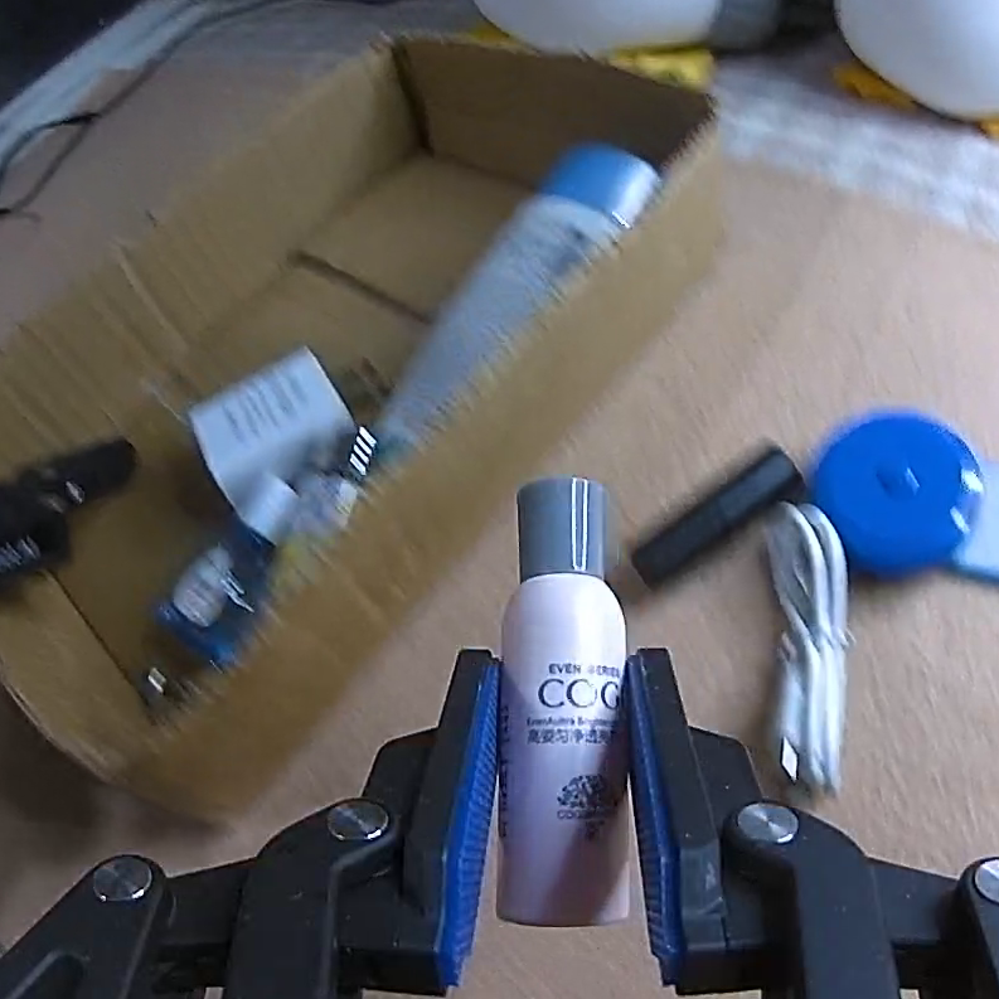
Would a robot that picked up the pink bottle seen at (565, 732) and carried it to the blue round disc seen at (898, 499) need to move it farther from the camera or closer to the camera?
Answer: farther
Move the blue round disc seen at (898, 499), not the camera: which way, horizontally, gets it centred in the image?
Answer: left
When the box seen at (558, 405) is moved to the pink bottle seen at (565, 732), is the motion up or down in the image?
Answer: down
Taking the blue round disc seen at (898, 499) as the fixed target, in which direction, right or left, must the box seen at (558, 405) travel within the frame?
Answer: right
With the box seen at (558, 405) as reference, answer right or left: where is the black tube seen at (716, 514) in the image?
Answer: right
